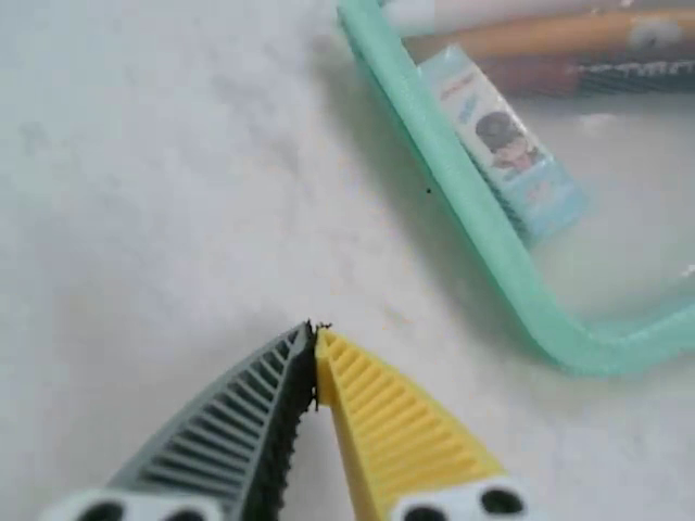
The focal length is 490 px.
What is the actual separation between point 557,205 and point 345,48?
9.1cm

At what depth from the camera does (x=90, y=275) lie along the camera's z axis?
0.574 feet

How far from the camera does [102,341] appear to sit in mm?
169

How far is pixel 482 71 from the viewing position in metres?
0.158

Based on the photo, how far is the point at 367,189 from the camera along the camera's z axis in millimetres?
162

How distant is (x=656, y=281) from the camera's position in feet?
0.456

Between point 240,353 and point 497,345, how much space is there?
81 millimetres

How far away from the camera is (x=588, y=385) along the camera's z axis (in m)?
0.139

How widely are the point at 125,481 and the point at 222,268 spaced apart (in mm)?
92

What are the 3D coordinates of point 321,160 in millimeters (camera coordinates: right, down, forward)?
(-9, -35, 167)

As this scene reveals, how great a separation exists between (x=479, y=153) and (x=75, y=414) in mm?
158

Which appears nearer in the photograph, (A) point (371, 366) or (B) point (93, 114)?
(A) point (371, 366)

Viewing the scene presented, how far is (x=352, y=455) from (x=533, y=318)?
0.216 feet

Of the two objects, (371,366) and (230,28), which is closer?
(371,366)

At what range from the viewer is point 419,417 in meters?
0.099

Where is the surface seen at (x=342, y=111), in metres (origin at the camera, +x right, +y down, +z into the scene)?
(-0.002, -0.052, 0.169)

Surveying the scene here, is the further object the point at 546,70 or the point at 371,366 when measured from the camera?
the point at 546,70

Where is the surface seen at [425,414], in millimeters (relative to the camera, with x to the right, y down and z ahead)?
(15, 31, 99)

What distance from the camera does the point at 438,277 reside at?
152mm

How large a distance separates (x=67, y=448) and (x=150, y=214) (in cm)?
8.4

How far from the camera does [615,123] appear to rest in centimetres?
15.0
